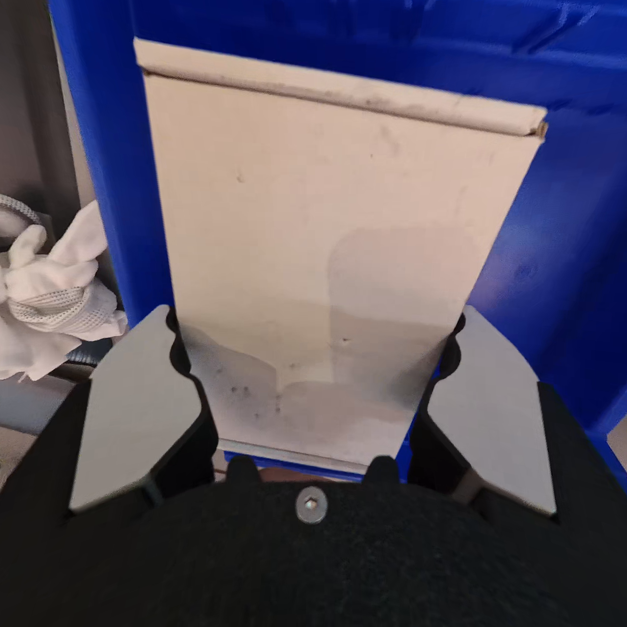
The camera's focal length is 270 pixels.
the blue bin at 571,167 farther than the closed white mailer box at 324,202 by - 8.1 cm
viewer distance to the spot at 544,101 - 13.9 cm
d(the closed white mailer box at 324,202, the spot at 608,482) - 9.2 cm
